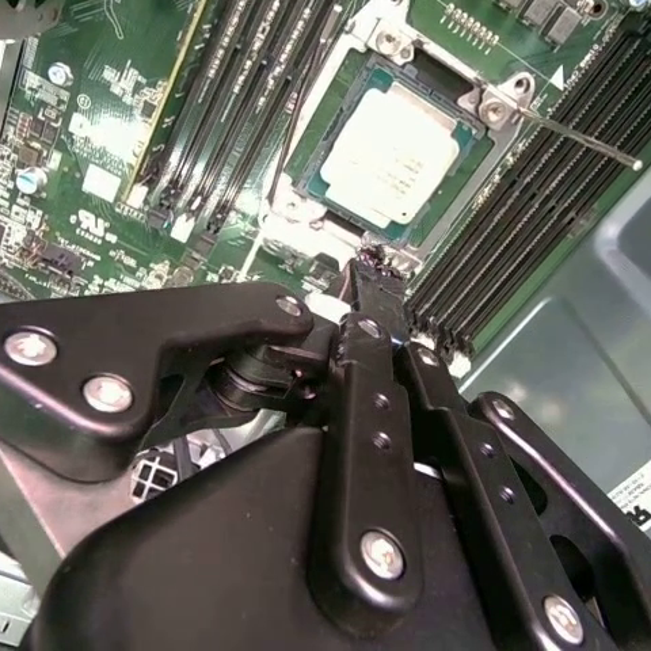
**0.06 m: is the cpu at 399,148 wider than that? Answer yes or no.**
no

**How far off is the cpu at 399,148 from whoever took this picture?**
20.1 cm

